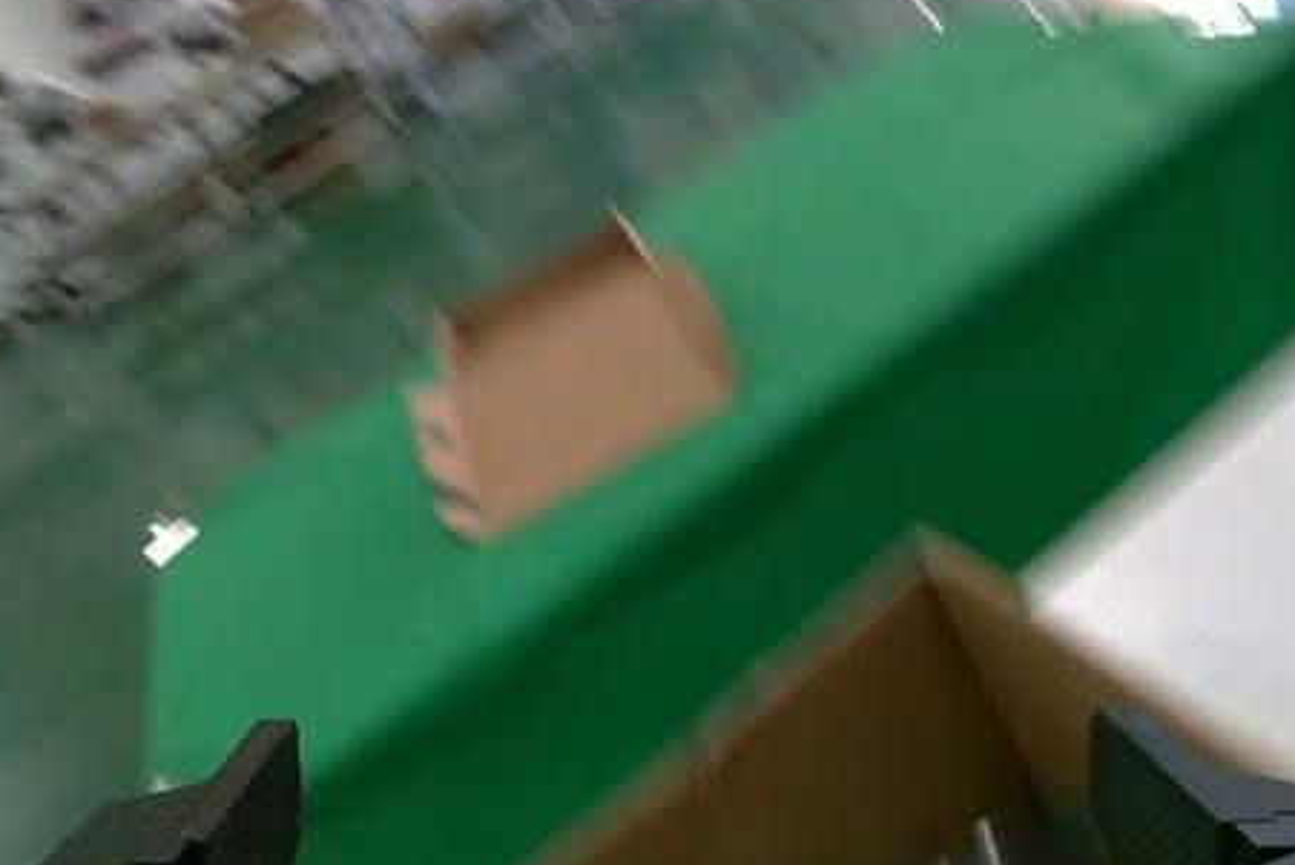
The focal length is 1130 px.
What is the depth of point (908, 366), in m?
0.899
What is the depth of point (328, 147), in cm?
687.0
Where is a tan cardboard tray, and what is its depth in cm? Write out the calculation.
Location: (572, 375)
Opposite edges: (419, 452), (703, 289)
Size in the image = √((703 − 419)² + (452 − 289)²) = 327 px
Real size ≈ 29.8 cm
Distance from the camera = focal length × real size ÷ size in the image = 1130 × 29.8 ÷ 327 = 103.0 cm
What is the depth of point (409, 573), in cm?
95.2
